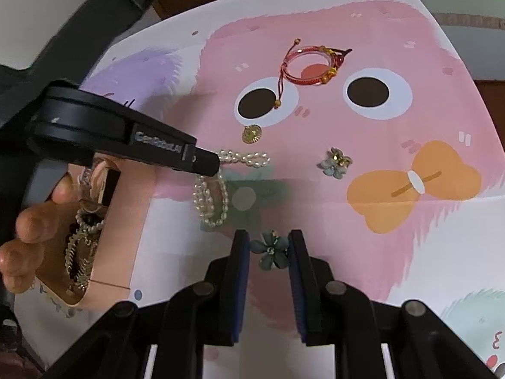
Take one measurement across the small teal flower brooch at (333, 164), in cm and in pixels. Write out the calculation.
True size: about 2.3 cm
Opposite edges: (326, 175), (342, 153)
Size in the image = sqrt((342 - 326)^2 + (175 - 153)^2) = 27 px
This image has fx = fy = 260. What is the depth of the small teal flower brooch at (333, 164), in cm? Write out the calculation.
Distance from the camera = focal length * true size / size in the image = 260 * 2.3 / 27 = 22.1 cm
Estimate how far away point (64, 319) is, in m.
0.21
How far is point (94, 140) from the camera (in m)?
0.08
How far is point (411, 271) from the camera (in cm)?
15.2
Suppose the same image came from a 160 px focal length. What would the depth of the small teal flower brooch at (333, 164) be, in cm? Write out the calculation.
Distance from the camera = focal length * true size / size in the image = 160 * 2.3 / 27 = 13.6 cm
